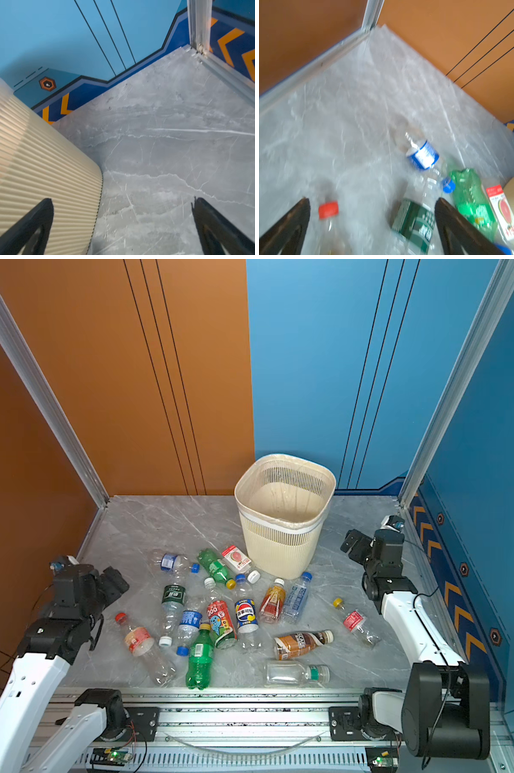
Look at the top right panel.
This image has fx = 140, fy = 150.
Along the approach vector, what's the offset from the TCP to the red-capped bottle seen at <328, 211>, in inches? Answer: approx. 3.0 inches
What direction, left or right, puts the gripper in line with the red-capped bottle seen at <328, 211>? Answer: left
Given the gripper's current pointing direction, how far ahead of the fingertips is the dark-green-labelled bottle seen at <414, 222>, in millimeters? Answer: approx. 78 millimeters
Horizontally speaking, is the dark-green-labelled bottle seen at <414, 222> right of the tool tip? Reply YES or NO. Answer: YES
